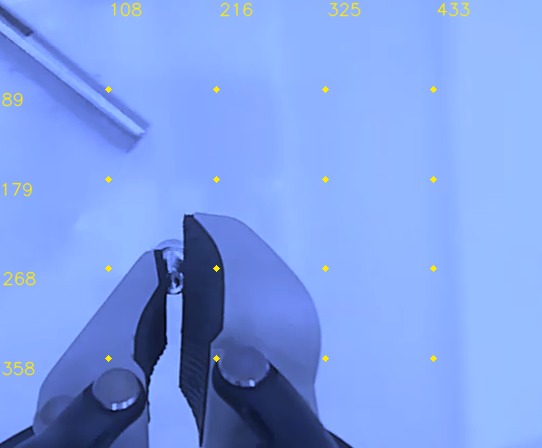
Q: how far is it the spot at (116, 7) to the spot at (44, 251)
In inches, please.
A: 4.0
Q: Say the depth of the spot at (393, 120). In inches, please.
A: 8.6
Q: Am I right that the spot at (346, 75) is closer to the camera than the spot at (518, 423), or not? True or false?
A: True.
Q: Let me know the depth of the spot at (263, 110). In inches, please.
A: 8.1
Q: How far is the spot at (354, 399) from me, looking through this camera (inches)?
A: 9.1
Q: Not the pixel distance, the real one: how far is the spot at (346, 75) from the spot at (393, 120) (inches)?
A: 1.1
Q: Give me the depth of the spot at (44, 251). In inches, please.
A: 7.6
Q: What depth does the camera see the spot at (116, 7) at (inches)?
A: 7.4
